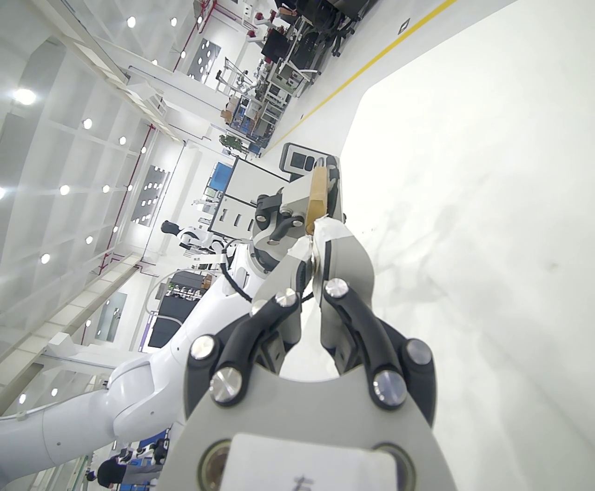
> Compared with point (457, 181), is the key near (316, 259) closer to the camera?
Yes.
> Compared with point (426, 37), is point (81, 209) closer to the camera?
No.
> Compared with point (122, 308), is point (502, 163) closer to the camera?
Yes.
